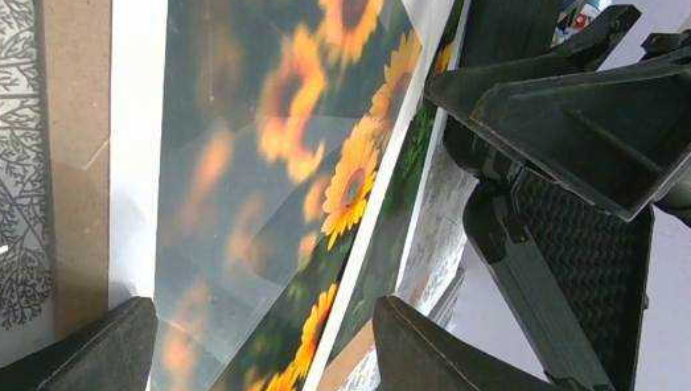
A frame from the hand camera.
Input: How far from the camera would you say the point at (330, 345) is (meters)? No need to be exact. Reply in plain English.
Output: The point at (330, 345) appears at a camera distance of 0.32 m.
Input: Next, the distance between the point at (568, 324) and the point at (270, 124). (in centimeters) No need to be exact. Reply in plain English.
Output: The straight-line distance between the point at (568, 324) and the point at (270, 124) is 36 cm.
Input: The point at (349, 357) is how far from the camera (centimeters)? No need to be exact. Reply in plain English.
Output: The point at (349, 357) is at a depth of 37 cm.
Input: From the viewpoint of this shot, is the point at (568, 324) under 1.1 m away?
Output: Yep.
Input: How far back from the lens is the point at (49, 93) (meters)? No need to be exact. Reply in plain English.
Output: Looking through the camera, the point at (49, 93) is about 0.10 m away.
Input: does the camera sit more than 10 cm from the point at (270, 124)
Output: Yep.
